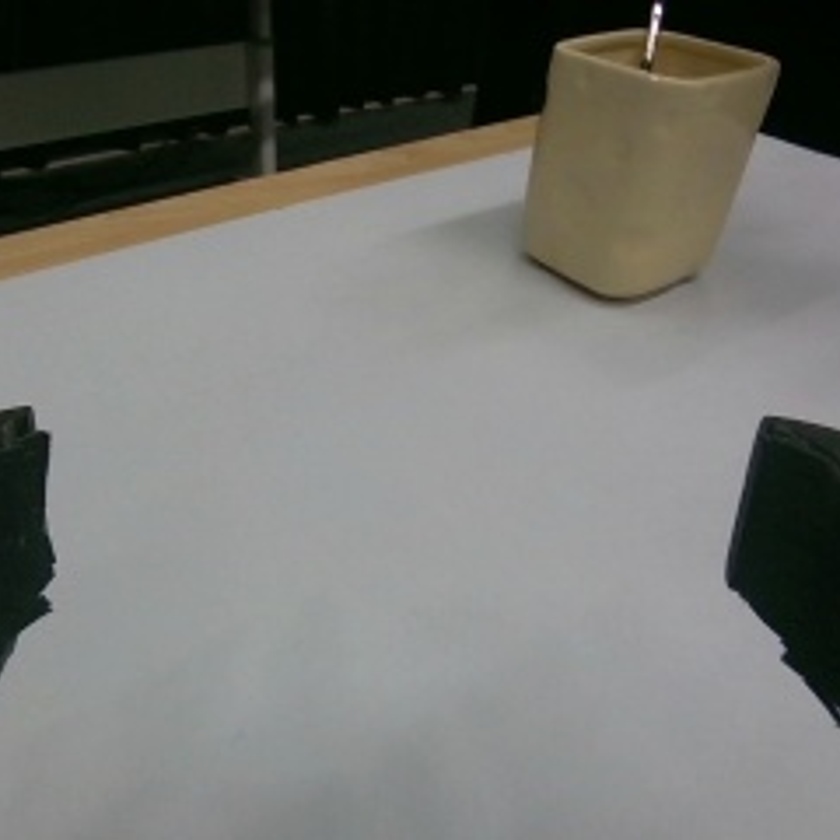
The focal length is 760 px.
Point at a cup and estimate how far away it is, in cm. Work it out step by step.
Location: (645, 134)
Endpoints: (537, 142), (735, 186)
Size in pixels = √((735 - 537)² + (186 - 142)²) = 203 px
Actual size ≈ 9.8 cm
Distance from the camera = focal length · actual size / size in pixels = 760 · 9.8 / 203 = 36.7 cm
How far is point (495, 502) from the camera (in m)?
0.279
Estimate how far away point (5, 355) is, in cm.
34.8
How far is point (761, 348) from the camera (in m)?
0.363
